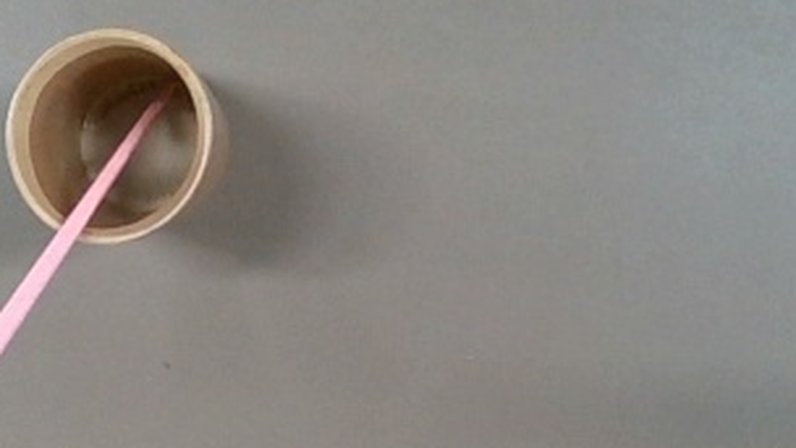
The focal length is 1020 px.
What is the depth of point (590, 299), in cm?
52.6
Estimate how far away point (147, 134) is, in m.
0.509
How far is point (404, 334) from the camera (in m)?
0.532
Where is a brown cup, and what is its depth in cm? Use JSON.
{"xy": [58, 150], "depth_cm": 45.5}
